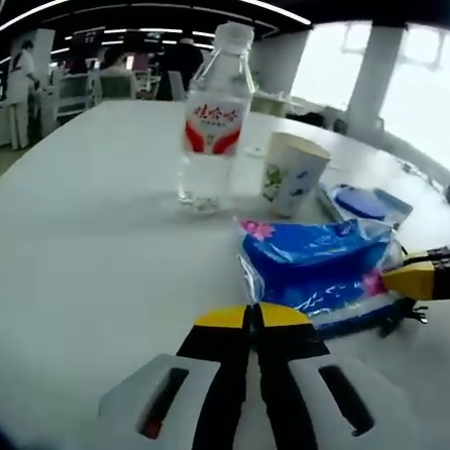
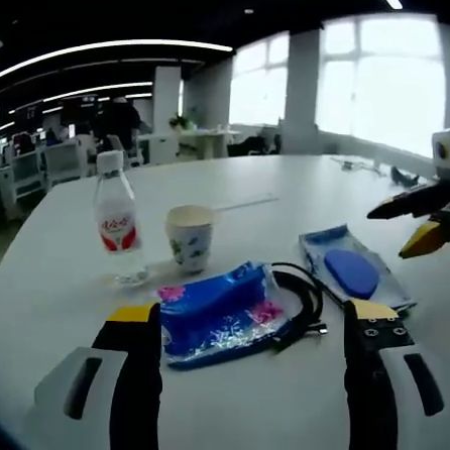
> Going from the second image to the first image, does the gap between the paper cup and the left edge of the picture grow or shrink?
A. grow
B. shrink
A. grow
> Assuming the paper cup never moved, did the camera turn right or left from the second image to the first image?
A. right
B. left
B. left
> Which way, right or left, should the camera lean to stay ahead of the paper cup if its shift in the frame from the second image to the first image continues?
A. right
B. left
A. right
